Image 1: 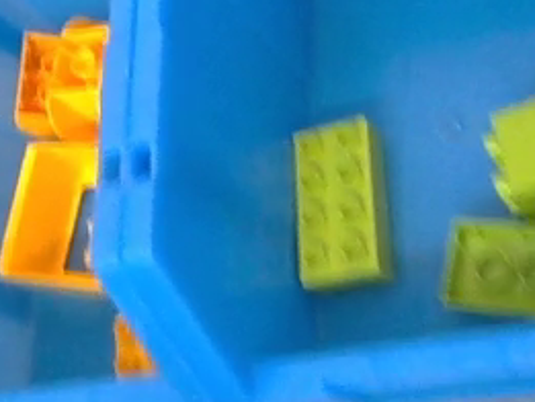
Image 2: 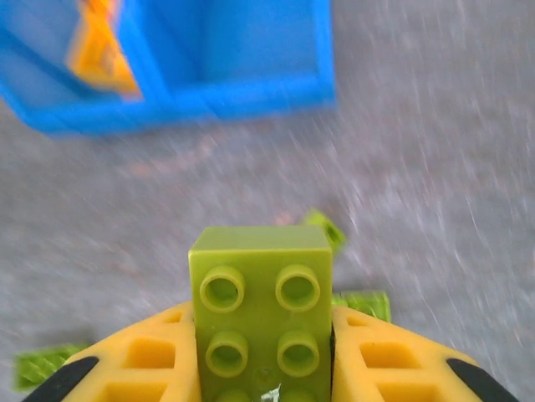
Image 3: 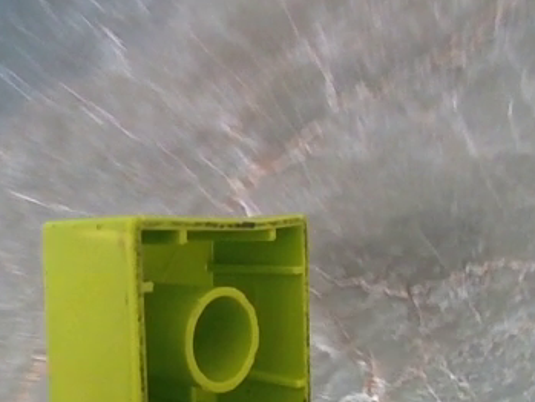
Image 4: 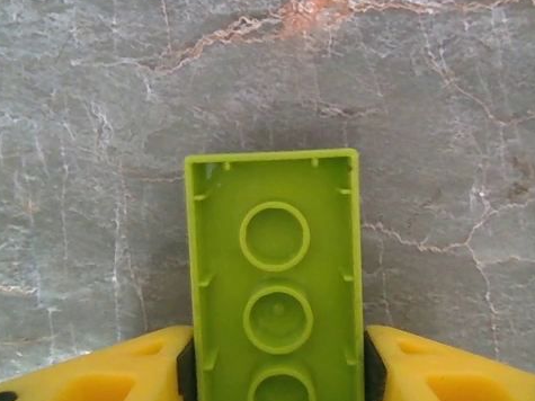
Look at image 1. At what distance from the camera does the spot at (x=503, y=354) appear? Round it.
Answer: about 0.23 m
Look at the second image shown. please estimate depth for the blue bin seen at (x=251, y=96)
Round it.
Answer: about 0.27 m
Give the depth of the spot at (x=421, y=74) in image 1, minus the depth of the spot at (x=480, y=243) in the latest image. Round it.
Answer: 0.24 m
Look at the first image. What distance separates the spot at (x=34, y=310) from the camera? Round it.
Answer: about 0.39 m
